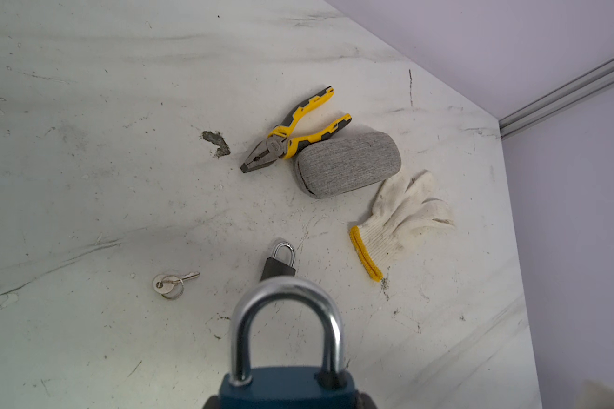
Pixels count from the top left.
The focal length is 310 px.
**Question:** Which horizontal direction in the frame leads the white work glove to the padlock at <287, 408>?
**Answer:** left

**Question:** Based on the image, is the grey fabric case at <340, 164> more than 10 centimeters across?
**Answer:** no

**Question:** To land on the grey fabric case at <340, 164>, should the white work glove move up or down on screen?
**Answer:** up

